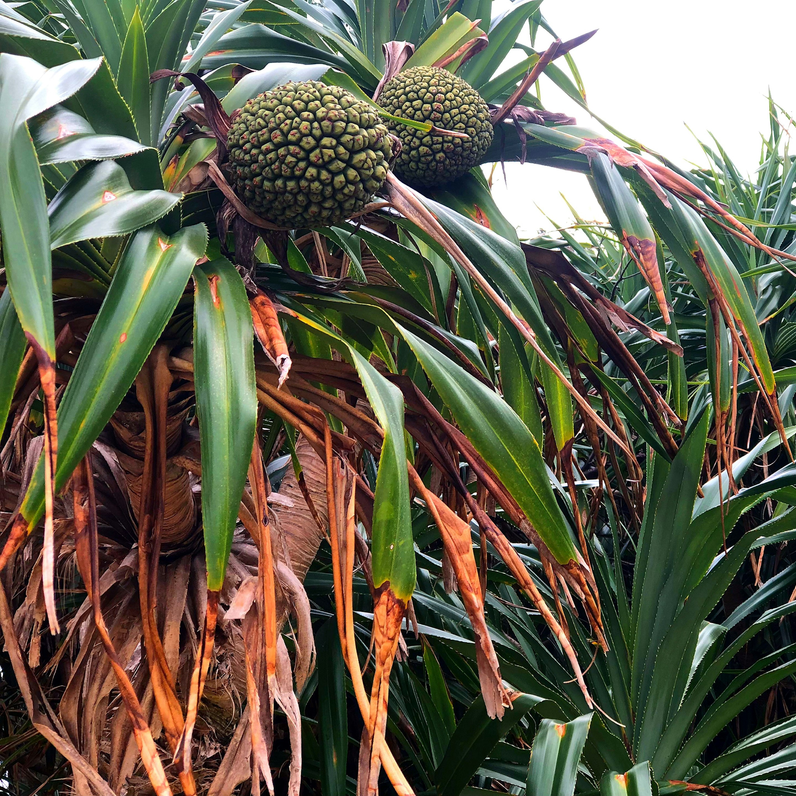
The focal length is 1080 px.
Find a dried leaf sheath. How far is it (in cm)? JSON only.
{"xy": [468, 594], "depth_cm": 135.2}
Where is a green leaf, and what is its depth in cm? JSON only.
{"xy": [224, 402], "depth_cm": 122.4}
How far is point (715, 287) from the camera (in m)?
1.715
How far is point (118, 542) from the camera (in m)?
1.869
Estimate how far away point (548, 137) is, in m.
1.826
